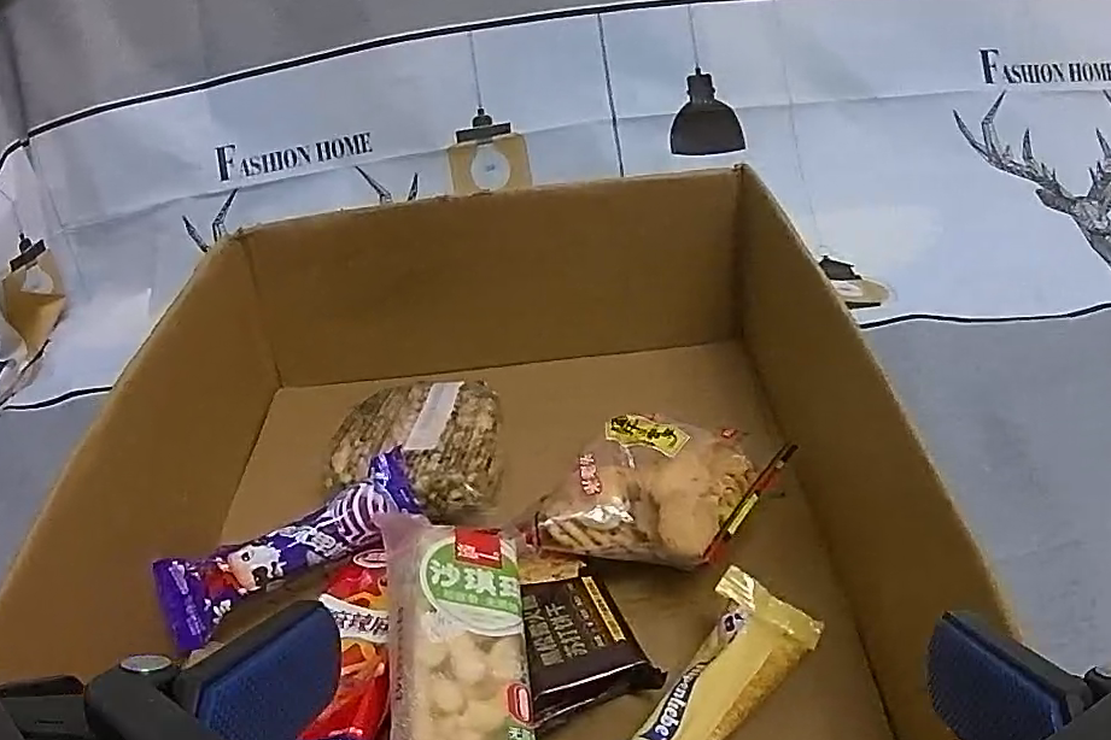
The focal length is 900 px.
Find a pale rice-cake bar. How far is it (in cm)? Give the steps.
Position in the image: (463, 668)
Edge pixels: (393, 661), (526, 659)
Size in the image = √((526 − 393)² + (661 − 659)²) = 133 px
Physical size ≈ 4.3 cm
Distance from the camera = focal length × physical size ÷ size in the image = 900 × 4.3 ÷ 133 = 29.1 cm
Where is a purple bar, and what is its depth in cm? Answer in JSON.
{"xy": [282, 559], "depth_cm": 33.8}
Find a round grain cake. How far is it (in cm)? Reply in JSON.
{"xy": [421, 439], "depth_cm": 39.6}
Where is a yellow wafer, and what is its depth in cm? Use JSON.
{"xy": [714, 686], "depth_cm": 27.2}
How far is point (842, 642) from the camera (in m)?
0.317
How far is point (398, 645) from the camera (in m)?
0.276
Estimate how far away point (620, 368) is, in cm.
49.0
